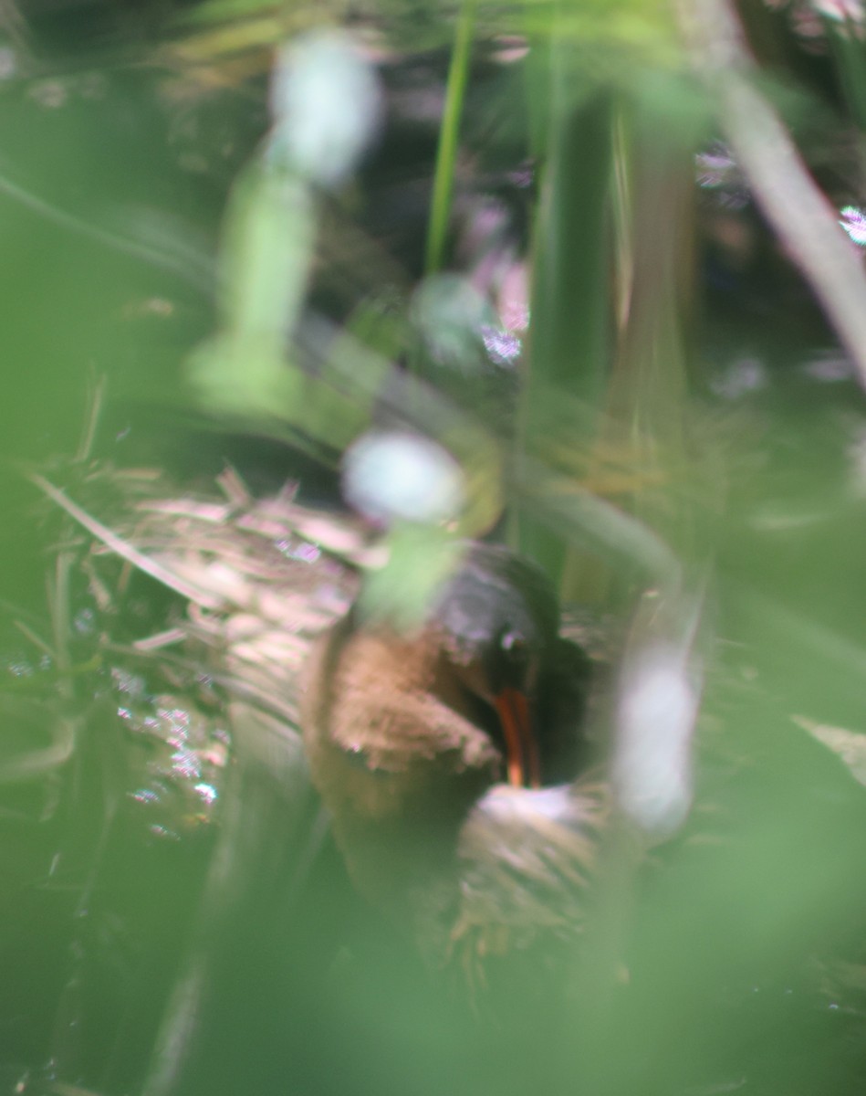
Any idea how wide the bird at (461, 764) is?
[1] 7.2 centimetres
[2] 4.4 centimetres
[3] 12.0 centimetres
3
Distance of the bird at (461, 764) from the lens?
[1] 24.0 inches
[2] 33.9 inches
1
